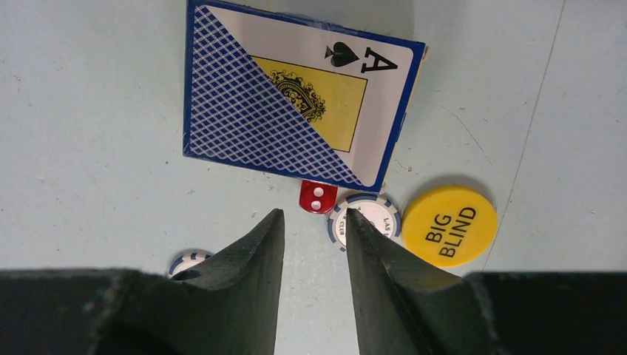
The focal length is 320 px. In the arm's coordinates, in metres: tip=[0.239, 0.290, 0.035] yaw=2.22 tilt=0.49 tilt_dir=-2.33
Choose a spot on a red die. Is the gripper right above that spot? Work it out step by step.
Red die: pixel (318, 197)
Where the gripper would land: (315, 209)
Error right in the image ≈ 0.001 m
Error up in the image ≈ 0.007 m
Image right, in the arm's axes = (cos(yaw), sin(yaw)) = (cos(2.22), sin(2.22)) = (-0.605, 0.797)
Image up, in the arm's axes = (-sin(yaw), cos(yaw)) = (-0.797, -0.605)
Move = error right × image right + error up × image up = 0.001 × (-0.605, 0.797) + 0.007 × (-0.797, -0.605) = (-0.006, -0.003) m
Goal = tip + move = (0.239, 0.290) + (-0.006, -0.003) = (0.233, 0.287) m
Length of the move = √((-0.006)² + (-0.003)²) = 0.007 m
Lined up (within 0.02 m)? 0.007 < 0.02, so yes
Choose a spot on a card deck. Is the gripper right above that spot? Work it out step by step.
Card deck: pixel (296, 103)
Where the gripper would land: (315, 209)
Error right in the image ≈ -0.008 m
Error up in the image ≈ 0.052 m
Image right, in the arm's axes = (cos(yaw), sin(yaw)) = (cos(2.22), sin(2.22)) = (-0.605, 0.797)
Image up, in the arm's axes = (-sin(yaw), cos(yaw)) = (-0.797, -0.605)
Move = error right × image right + error up × image up = -0.008 × (-0.605, 0.797) + 0.052 × (-0.797, -0.605) = (-0.037, -0.038) m
Goal = tip + move = (0.239, 0.290) + (-0.037, -0.038) = (0.202, 0.252) m
Length of the move = √((-0.037)² + (-0.038)²) = 0.053 m
Lined up (within 0.02 m)? 0.053 ≥ 0.02, so no
